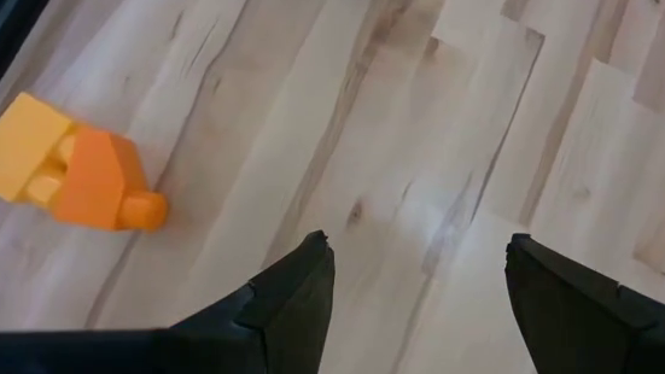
Question: how far is the orange block at column 105, row 200 off the gripper centerline, left or right?
Options: left by 0.19 m | right by 0.19 m
Answer: left by 0.19 m

Question: How much does the wrist need to advance for the fingertips to be even with the yellow block at column 33, row 126?
Options: 0.09 m | 0.15 m
Answer: 0.15 m

Question: Looking at this frame, should the TCP go left to align with the yellow block at column 33, row 126?
Options: Yes | No
Answer: Yes

Question: If I'm looking through this camera, how far away is the orange block at column 105, row 200?
Options: 0.38 m | 0.25 m | 0.84 m | 0.56 m
Answer: 0.25 m

